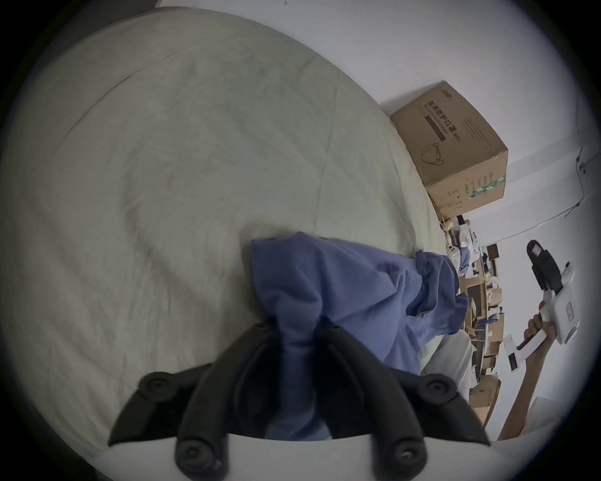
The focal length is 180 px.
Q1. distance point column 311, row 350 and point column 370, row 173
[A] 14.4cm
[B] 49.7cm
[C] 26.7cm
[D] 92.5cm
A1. [C]

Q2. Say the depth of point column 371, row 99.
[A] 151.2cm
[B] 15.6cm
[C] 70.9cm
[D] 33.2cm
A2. [C]

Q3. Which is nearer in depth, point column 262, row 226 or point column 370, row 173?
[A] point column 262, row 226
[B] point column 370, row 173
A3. [A]

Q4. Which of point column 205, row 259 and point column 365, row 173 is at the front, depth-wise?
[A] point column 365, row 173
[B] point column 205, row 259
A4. [B]

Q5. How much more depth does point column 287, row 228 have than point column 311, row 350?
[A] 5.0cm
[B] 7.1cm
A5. [A]

